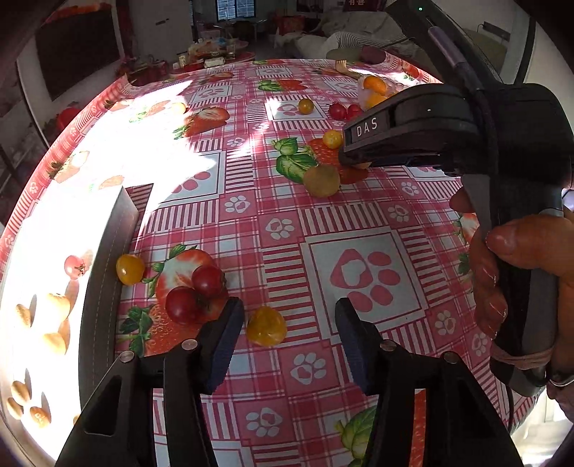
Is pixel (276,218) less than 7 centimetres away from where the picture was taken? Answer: No
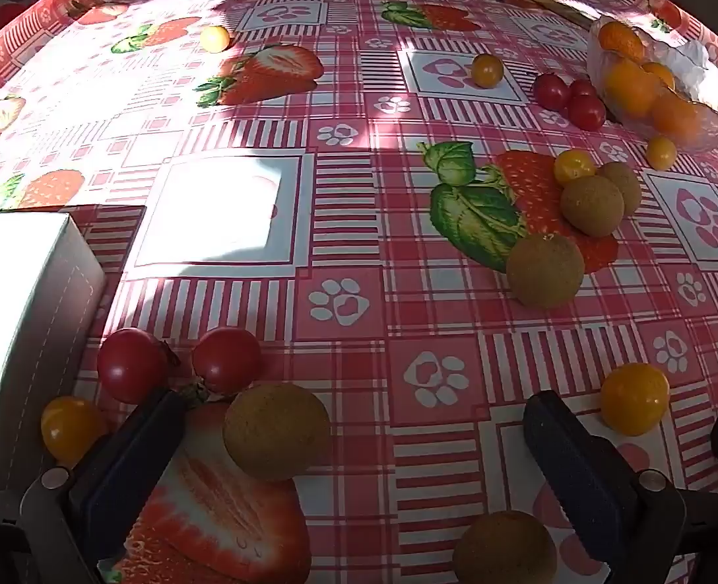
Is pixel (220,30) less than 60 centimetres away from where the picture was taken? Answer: Yes
